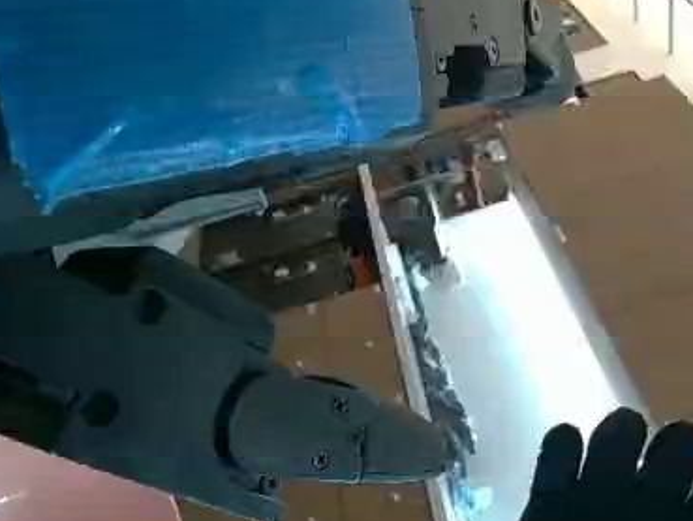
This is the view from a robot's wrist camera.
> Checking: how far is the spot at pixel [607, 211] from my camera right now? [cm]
280.9 cm.
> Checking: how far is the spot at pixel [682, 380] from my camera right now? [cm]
215.7 cm.
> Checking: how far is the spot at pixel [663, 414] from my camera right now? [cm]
209.9 cm.
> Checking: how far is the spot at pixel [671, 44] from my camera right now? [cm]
391.3 cm.
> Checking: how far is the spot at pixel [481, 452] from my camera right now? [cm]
272.4 cm.
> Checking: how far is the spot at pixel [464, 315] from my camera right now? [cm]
323.8 cm.
